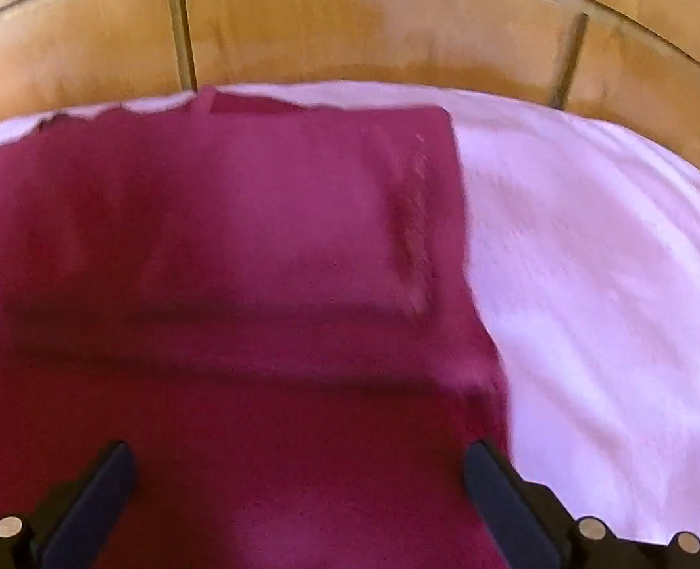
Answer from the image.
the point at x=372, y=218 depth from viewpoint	17 cm
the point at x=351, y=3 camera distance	32 cm
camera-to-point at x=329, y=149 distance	19 cm
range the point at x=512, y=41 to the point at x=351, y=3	16 cm
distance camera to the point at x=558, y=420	14 cm
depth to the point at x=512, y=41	34 cm
